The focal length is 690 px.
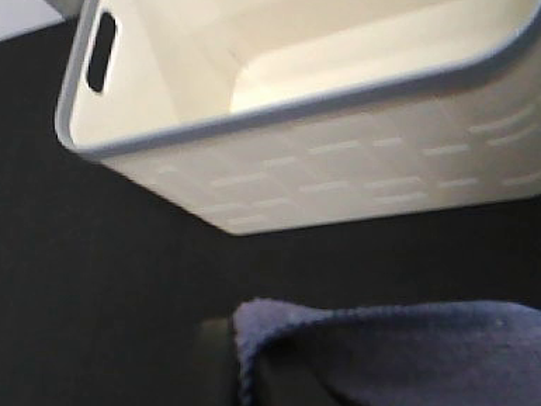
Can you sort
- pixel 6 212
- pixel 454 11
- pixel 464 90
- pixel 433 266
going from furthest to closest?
1. pixel 6 212
2. pixel 454 11
3. pixel 433 266
4. pixel 464 90

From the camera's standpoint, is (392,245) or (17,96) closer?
(392,245)

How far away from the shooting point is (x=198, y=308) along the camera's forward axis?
634 mm

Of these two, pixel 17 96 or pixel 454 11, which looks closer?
pixel 454 11

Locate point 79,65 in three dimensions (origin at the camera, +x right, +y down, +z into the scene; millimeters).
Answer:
(-165, -119, 589)

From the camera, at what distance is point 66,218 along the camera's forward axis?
76.9 centimetres

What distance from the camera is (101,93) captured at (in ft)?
1.989

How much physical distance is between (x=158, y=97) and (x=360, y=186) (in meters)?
0.241

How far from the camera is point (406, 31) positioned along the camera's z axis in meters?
0.685

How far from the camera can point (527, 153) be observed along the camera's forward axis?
0.487 metres

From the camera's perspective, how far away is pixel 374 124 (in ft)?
1.509

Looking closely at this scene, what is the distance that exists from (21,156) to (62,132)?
0.342 metres

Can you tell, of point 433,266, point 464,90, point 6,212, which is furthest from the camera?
point 6,212

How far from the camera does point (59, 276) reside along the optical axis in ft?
2.411

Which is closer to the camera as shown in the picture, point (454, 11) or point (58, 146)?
point (454, 11)

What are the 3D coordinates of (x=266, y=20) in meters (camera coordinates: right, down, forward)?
(-0.005, -0.195, 0.736)

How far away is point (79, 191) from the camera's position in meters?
0.777

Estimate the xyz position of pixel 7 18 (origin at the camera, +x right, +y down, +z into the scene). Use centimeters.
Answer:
(-60.4, -42.3, 156.3)

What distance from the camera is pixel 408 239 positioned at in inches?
22.39

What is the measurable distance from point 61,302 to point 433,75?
47.4 cm

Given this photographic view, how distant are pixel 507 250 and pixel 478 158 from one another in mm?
82

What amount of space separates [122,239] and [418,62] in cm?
34.2

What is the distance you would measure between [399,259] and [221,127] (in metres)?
0.189
